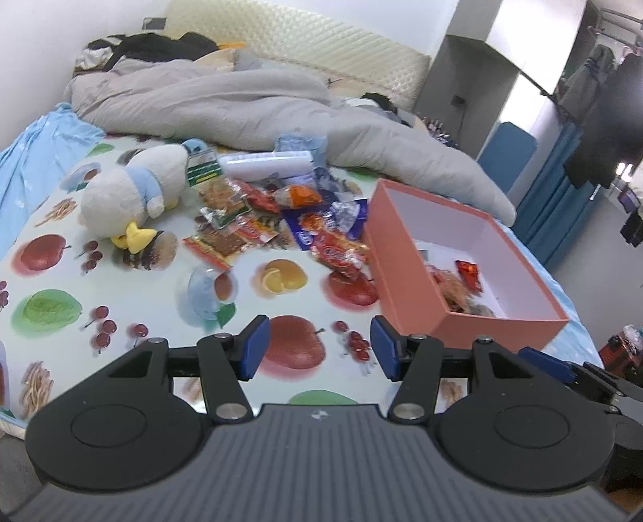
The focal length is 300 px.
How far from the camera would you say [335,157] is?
82.8 cm

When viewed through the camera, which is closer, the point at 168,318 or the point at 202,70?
the point at 168,318

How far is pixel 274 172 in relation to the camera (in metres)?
0.613

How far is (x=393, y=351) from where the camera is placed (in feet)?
0.344

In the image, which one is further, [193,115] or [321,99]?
[321,99]

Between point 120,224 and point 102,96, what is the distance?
0.665m

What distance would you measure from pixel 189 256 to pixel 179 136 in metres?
0.430

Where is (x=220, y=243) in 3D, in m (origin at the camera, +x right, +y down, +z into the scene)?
(-0.159, -0.014, 0.458)

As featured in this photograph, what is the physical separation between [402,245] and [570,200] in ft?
7.280

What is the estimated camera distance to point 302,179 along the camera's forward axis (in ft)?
2.058

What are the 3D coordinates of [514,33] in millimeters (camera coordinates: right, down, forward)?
(1205, -1366, 1195)

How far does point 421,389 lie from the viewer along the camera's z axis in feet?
0.225

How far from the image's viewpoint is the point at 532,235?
6.732ft

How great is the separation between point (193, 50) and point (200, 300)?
4.574 feet

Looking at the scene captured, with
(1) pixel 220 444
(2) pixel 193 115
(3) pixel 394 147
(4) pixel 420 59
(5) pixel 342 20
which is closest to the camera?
(1) pixel 220 444

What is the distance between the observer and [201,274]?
1.321 ft

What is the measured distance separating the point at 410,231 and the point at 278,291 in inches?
14.07

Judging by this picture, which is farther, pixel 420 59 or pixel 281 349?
pixel 420 59

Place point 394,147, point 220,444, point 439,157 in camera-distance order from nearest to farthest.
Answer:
point 220,444
point 394,147
point 439,157

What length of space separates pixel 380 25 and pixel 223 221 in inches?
77.53

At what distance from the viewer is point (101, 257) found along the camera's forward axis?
355 mm

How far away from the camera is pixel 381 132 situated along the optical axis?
33.70 inches

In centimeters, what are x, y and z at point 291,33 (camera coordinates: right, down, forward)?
(-19.2, -139.5, 153.3)
